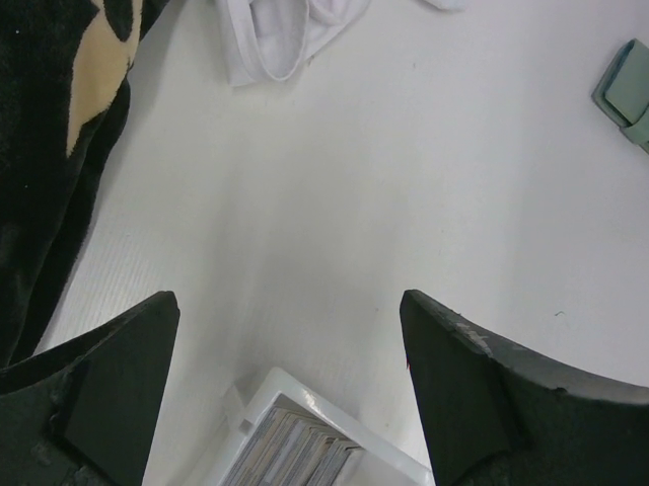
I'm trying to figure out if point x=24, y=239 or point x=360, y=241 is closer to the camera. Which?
Point x=24, y=239
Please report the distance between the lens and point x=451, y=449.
10.4cm
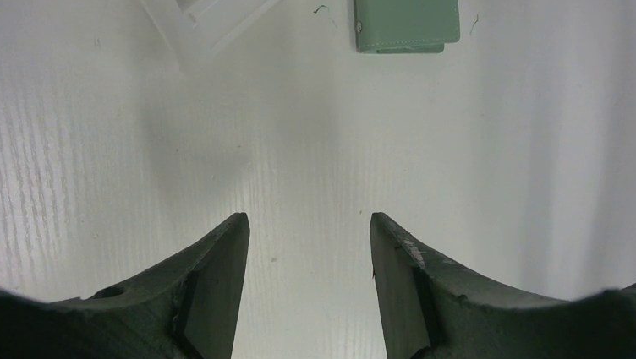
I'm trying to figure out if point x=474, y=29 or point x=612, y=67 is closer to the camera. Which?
Point x=474, y=29
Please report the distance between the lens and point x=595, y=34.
35.7cm
